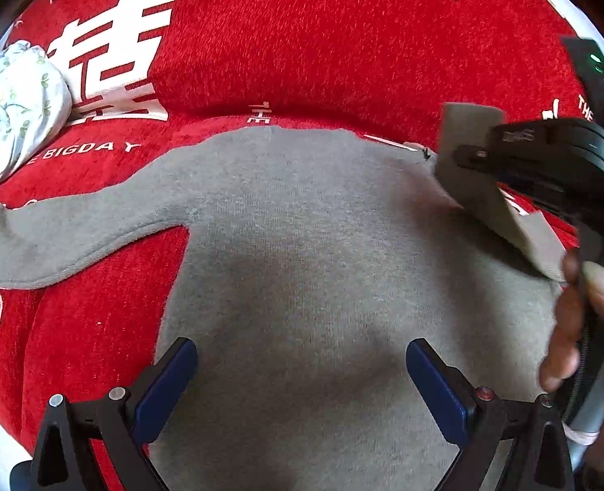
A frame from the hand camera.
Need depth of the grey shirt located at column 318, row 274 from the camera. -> 15.7 centimetres.
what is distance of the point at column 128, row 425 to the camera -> 4.8 centimetres.
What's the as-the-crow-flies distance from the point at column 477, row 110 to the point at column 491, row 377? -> 20.1 centimetres.
